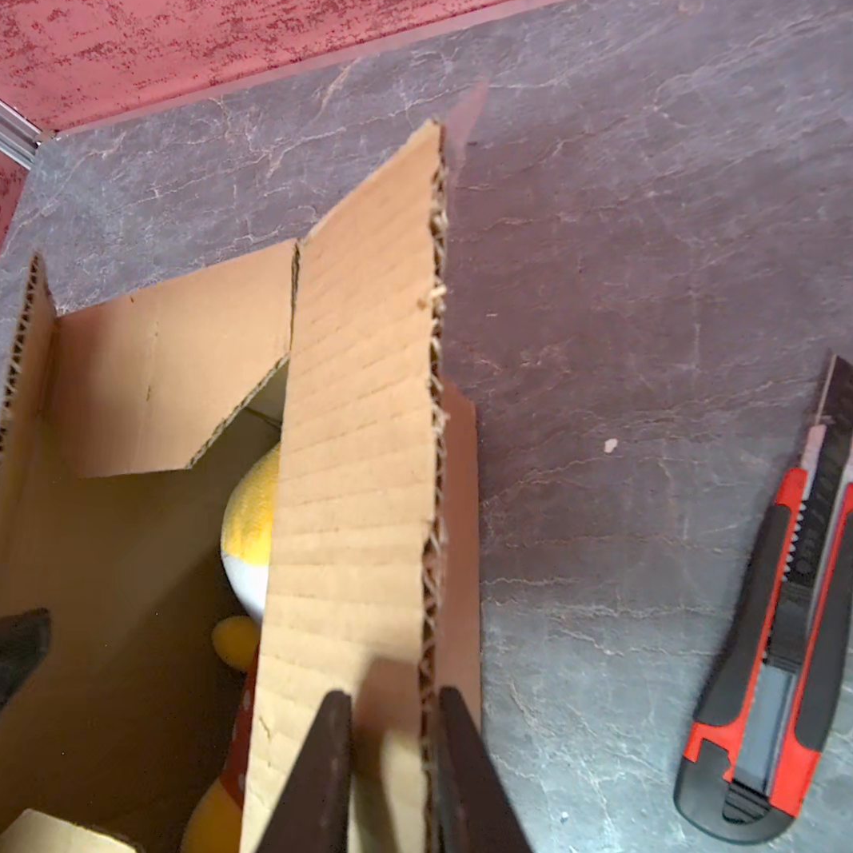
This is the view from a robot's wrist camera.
Q1. Which side edge of the image, right or left, would the box seen at (x=289, y=344) reach if pushed sideways along the longest route out?
A1. right

Q2. An arrow drawn on the photo from the plush toy seen at (x=241, y=547) to the red-and-black utility knife seen at (x=763, y=717) points which way horizontally, right or left?
A2. right

Q3. If the red-and-black utility knife seen at (x=763, y=717) stays put and the plush toy seen at (x=241, y=547) is nudged sideways toward it, is the plush toy seen at (x=241, y=547) nudged left or right?
A3. right

Q4. If the image is read out row by row starting from the top, is the plush toy seen at (x=241, y=547) reached before the red-and-black utility knife seen at (x=763, y=717)?
A4. yes

Q5. With y measured upward from the image's bottom edge, is the y of the plush toy seen at (x=241, y=547) greater than the y of the red-and-black utility knife seen at (x=763, y=717)?
A5. yes

